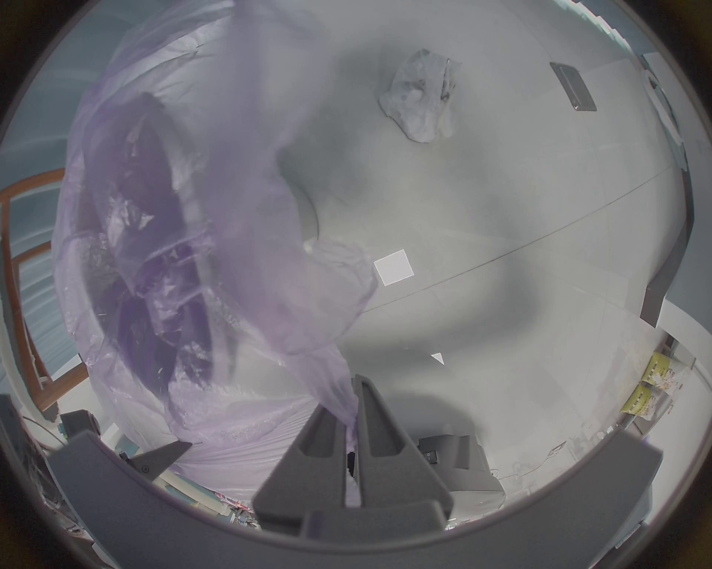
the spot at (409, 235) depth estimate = 27.8 cm
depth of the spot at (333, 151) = 24.5 cm
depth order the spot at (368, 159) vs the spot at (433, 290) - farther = the spot at (433, 290)
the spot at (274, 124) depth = 23.2 cm
